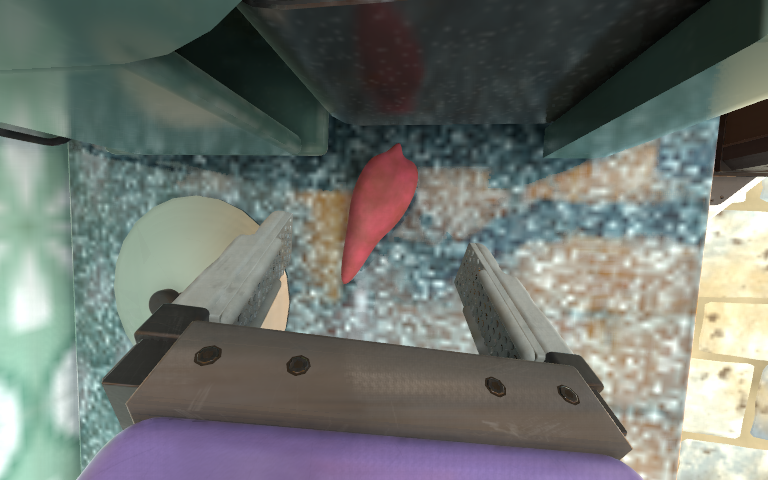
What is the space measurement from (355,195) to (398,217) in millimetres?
39

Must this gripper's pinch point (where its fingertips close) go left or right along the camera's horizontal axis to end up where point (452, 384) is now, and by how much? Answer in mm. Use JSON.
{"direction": "right", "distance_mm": 17}

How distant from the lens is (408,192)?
21.6cm

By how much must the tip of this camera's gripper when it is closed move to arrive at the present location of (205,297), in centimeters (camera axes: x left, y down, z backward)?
(4.9, 1.1, 7.3)

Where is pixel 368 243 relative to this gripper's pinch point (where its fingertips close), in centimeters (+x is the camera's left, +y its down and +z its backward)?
(1.0, -0.3, -6.9)

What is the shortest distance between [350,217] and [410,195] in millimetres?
52

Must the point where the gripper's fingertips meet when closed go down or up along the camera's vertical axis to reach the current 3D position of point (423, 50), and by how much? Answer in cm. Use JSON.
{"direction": "up", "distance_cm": 9.0}

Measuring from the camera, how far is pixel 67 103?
14.4cm

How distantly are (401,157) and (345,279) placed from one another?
111 mm

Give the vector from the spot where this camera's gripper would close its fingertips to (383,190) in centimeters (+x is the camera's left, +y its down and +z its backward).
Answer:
(-0.2, -4.4, -6.1)

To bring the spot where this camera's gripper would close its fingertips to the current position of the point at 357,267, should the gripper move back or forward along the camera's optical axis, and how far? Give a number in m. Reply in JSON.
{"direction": "forward", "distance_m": 0.077}

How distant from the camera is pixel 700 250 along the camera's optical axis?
22.4 centimetres

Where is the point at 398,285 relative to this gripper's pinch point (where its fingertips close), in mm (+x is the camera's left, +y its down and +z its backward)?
(-16, 38, -109)

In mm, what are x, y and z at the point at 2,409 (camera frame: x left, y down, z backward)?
(378, 168, -273)

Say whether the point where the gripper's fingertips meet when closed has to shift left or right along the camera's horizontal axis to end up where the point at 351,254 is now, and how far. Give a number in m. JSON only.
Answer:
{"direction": "left", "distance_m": 0.024}

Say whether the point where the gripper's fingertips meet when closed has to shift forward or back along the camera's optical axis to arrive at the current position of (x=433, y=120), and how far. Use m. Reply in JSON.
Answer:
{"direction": "forward", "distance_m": 0.054}

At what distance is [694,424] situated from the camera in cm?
95.3

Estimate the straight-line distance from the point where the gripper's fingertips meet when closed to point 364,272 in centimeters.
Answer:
11.7

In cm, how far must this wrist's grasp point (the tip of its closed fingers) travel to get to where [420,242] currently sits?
11.0

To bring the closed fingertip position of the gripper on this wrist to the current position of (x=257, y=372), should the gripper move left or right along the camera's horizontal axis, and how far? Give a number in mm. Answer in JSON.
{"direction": "left", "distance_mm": 22}
